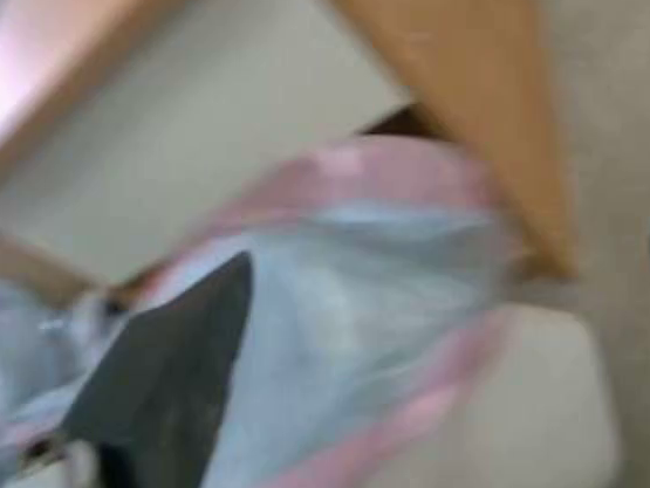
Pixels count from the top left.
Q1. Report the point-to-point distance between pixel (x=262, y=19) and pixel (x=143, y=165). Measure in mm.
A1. 167 mm.

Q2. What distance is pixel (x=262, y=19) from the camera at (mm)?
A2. 368 mm.

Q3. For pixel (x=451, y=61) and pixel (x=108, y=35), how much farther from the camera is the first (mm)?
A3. 72 mm.

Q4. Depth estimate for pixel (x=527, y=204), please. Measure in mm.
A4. 503 mm.

